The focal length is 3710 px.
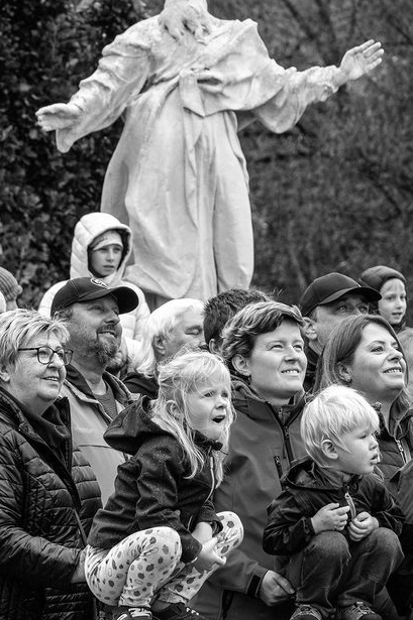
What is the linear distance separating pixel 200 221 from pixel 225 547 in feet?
32.0

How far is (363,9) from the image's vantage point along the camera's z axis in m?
40.5

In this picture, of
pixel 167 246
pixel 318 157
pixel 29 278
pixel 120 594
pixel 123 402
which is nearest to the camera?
pixel 120 594

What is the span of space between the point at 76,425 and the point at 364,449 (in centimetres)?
259

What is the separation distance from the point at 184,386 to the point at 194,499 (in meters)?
0.34

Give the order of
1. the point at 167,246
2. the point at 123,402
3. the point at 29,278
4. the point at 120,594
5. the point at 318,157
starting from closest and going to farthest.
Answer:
the point at 120,594 < the point at 123,402 < the point at 167,246 < the point at 29,278 < the point at 318,157

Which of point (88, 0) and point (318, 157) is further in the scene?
point (318, 157)

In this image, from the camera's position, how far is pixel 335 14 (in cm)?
4418

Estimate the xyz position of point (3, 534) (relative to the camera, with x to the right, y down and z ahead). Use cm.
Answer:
(-60, 67, 1104)

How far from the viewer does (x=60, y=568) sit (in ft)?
36.5

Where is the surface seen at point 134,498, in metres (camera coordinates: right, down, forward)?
(-0.21, 0.56, 10.93)

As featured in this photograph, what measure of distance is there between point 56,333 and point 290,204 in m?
29.4

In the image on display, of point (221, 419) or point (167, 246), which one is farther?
point (167, 246)

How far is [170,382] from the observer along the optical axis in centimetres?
1121

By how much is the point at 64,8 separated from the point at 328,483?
20.0m

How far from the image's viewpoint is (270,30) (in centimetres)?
4425

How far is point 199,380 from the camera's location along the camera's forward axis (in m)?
11.1

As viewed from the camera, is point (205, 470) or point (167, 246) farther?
point (167, 246)

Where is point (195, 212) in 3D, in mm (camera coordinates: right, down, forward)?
(-62, -545, 20668)

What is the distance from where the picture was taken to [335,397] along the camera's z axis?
38.1 feet

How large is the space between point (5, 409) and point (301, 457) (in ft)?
4.25

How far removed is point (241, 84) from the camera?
21.0 meters

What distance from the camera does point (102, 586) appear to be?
10641mm
